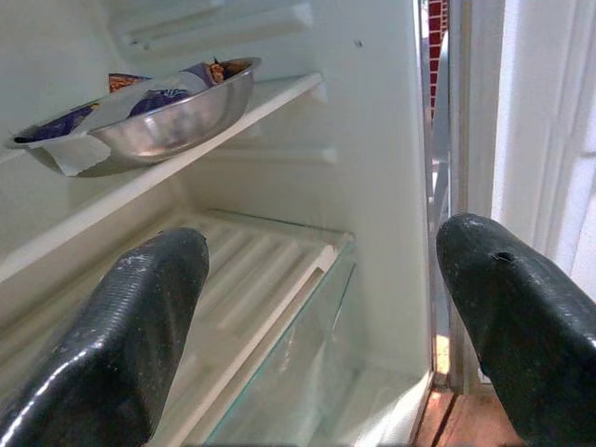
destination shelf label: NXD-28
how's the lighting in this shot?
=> it's bright on the right side and more shaded inside the shelves on the left.
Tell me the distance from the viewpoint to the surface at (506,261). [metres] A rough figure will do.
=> Approximately 0.07 metres.
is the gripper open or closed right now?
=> the gripper is open, with a wide gap between its two black fingers.
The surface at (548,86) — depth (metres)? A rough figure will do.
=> Approximately 0.24 metres.
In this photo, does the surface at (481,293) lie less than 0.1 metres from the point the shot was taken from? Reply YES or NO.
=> YES.
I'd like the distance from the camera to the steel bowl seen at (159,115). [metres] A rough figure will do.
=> Approximately 0.21 metres.
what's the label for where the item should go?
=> NXD-28
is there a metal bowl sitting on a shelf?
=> yes, there is
